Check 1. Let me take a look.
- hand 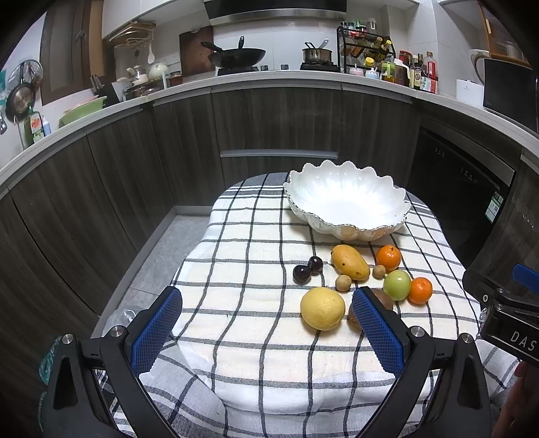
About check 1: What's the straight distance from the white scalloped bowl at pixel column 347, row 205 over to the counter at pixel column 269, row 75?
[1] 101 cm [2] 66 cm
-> 2
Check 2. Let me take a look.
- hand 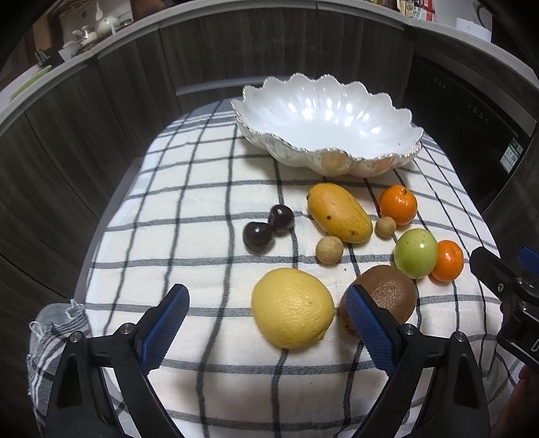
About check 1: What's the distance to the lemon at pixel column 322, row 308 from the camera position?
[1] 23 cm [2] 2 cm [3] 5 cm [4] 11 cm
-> 1
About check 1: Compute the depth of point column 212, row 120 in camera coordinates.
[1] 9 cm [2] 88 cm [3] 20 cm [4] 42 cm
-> 2
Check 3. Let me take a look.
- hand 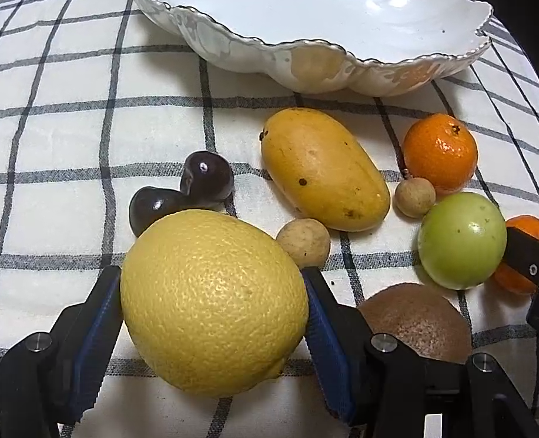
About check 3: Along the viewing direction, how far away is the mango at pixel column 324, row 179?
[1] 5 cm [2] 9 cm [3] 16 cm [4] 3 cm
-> 3
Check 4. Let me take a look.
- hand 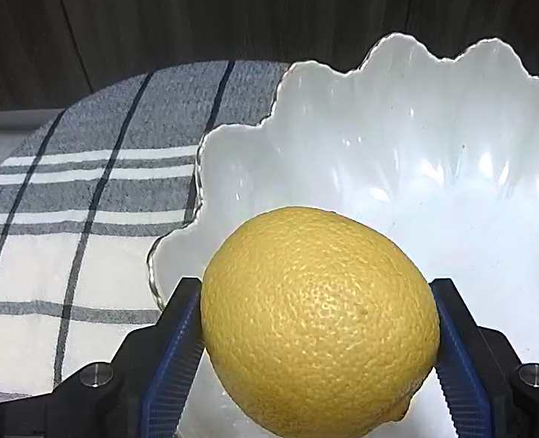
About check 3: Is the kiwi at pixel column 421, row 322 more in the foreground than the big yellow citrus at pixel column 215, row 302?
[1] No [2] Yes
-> 1
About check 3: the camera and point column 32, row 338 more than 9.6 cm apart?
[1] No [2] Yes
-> 1
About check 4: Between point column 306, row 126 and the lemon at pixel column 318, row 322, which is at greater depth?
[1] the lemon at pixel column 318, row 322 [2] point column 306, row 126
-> 2
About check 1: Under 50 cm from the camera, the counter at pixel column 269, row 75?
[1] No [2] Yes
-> 1
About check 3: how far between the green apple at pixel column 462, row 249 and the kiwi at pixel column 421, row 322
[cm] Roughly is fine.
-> 5 cm
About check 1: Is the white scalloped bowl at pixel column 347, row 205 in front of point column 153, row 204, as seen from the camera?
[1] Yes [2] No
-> 1
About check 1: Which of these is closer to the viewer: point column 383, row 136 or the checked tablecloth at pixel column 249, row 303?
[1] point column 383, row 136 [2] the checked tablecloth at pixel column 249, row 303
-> 2
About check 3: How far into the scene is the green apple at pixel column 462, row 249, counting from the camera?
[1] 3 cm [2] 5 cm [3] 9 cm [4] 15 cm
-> 4
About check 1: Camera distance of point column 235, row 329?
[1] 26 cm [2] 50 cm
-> 1
